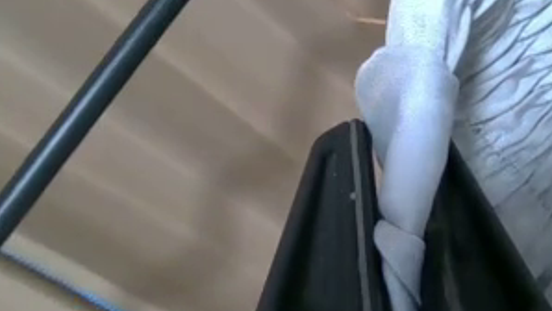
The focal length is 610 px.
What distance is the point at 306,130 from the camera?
764mm

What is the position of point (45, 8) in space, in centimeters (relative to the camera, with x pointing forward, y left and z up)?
(64.3, 23.0, 14.9)

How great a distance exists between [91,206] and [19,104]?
0.134 metres

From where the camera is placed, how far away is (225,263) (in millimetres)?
789

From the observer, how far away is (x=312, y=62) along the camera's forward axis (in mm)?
734

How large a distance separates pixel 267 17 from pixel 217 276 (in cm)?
32.6

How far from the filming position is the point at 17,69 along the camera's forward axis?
0.642m

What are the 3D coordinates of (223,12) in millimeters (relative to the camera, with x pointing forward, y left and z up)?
(689, 56, 159)

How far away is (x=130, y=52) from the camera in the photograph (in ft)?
1.396

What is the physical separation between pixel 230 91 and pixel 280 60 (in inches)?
2.72

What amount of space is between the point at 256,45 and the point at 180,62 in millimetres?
87

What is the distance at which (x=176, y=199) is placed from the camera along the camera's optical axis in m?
0.733

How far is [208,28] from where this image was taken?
0.694m

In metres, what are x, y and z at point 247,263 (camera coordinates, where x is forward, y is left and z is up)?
(0.797, 0.035, -0.140)

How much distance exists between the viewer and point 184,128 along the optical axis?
2.312 feet

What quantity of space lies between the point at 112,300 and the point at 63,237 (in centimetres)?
8.8

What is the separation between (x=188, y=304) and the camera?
2.415ft

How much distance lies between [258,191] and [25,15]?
1.020ft
